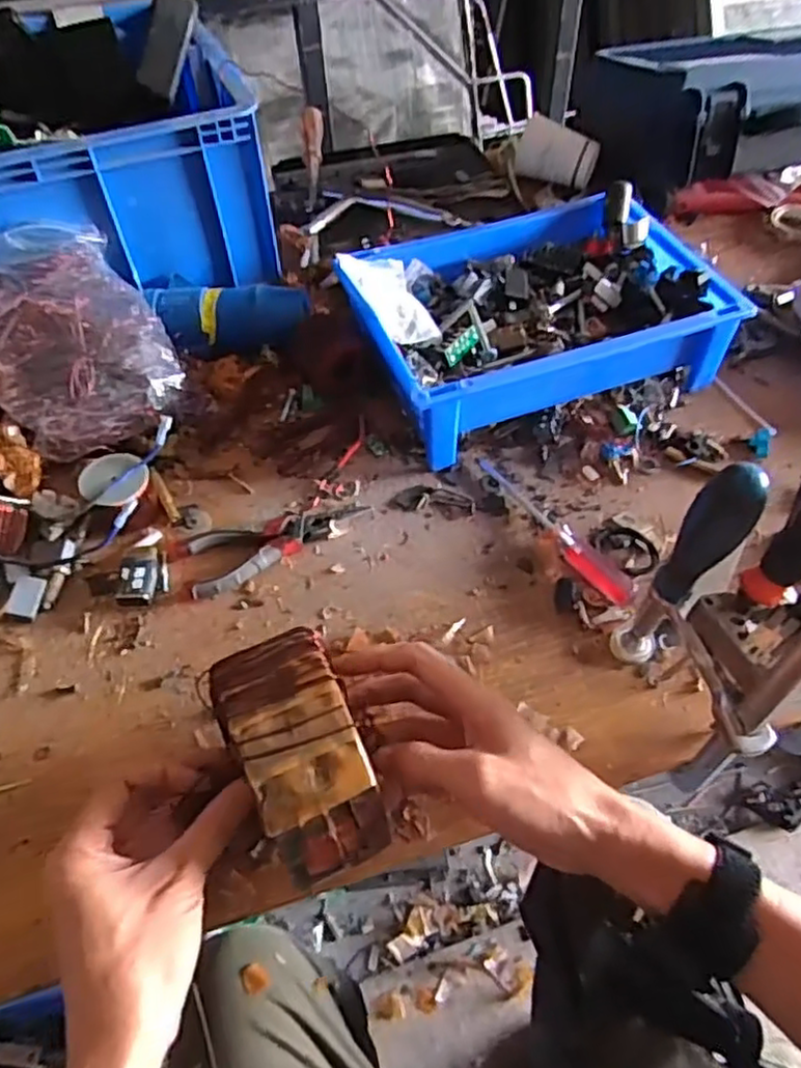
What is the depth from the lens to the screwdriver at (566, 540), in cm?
55.9
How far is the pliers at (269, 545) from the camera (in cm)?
55.5
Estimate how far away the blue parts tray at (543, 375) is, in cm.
66.0
